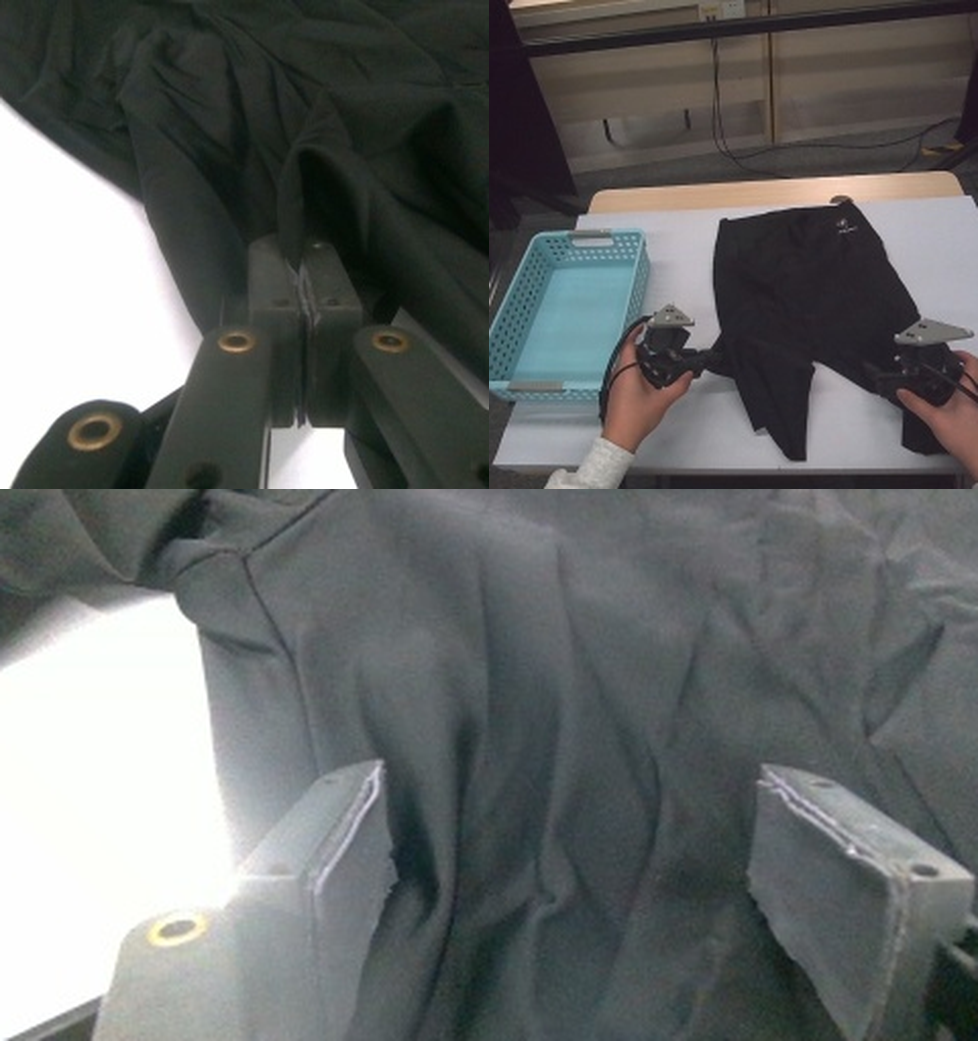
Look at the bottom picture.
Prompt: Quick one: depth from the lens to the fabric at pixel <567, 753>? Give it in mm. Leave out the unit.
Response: 119

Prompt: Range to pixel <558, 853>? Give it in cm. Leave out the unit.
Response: 11.3

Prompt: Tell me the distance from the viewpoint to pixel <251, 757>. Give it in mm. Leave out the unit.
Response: 123

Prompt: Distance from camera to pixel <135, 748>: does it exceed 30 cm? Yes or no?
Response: No

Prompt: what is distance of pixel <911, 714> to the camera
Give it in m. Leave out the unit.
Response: 0.120

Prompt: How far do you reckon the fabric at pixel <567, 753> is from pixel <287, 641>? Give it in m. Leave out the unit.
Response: 0.066

